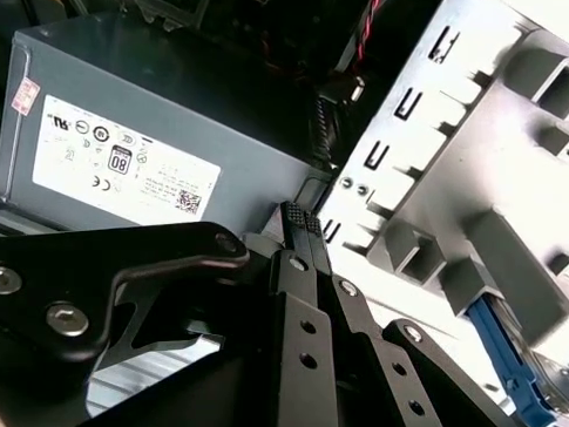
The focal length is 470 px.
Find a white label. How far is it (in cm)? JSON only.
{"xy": [97, 162], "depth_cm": 20.5}
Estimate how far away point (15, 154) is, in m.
0.205
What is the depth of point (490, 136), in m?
0.341
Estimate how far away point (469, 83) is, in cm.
32.7
